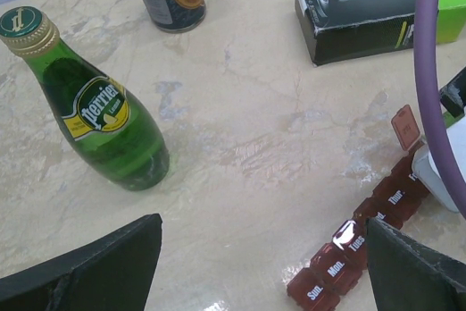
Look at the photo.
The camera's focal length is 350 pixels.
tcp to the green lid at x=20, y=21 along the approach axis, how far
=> 113mm
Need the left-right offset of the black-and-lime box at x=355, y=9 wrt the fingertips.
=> right 92mm
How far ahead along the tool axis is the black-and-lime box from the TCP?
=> 299mm
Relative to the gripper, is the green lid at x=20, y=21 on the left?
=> yes
